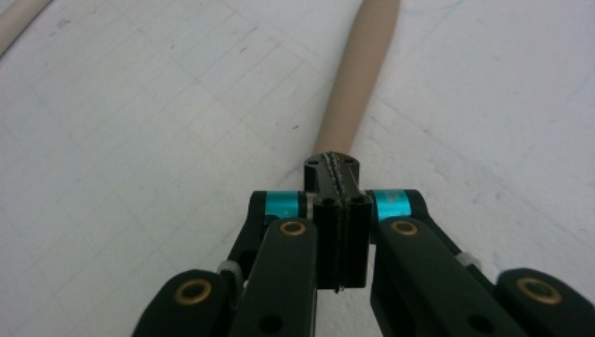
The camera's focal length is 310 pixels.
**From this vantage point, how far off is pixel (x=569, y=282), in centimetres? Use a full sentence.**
From the viewpoint of this photo, pixel (x=569, y=282) is 12.1 centimetres away.

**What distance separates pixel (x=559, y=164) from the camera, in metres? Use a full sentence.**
Seen from the camera, pixel (x=559, y=164) lies at a depth of 0.136 metres.

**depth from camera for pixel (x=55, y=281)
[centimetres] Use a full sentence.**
Measured from the camera, pixel (x=55, y=281) is 14.2 centimetres away.

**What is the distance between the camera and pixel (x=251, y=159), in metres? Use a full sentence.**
From the lens, pixel (x=251, y=159) is about 0.153 metres away.

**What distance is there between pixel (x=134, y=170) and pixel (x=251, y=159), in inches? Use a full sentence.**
Measured in 3D, the distance from pixel (x=134, y=170) to pixel (x=251, y=159) is 2.5 inches.

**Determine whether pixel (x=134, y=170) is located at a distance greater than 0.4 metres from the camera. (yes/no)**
no

